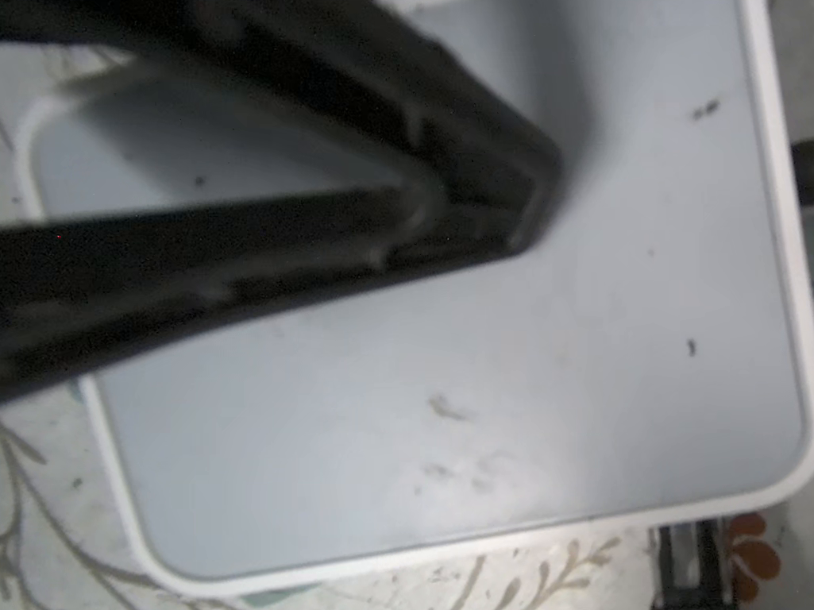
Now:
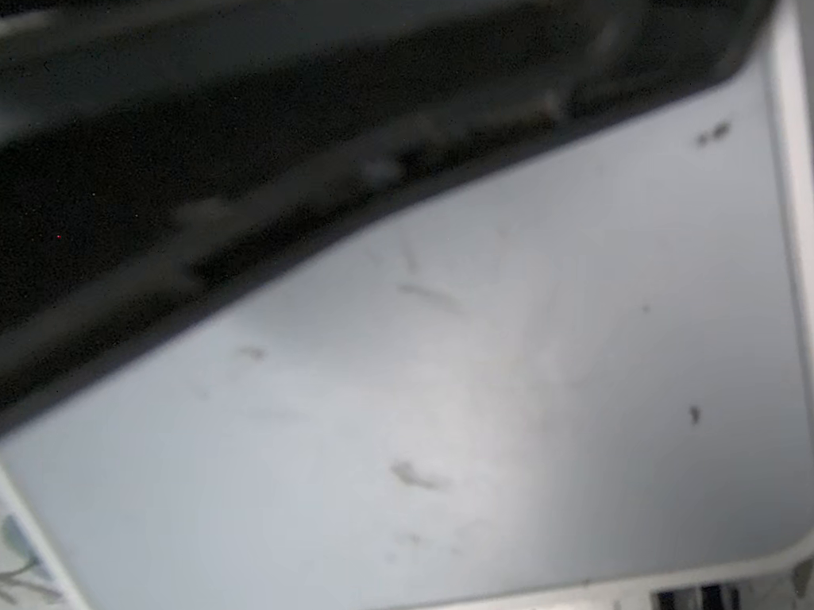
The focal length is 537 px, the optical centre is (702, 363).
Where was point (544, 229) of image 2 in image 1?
moved
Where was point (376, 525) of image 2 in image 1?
moved
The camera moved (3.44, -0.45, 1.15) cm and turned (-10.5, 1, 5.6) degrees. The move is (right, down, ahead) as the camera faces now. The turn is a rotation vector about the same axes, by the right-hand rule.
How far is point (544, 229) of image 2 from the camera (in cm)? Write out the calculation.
Same point in image 1: it moved, so can't triangulate
Depth by eye ≈ 6.1 cm
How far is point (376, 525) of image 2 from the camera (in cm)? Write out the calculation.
Same point in image 1: it moved, so can't triangulate
Depth by eye ≈ 7.2 cm
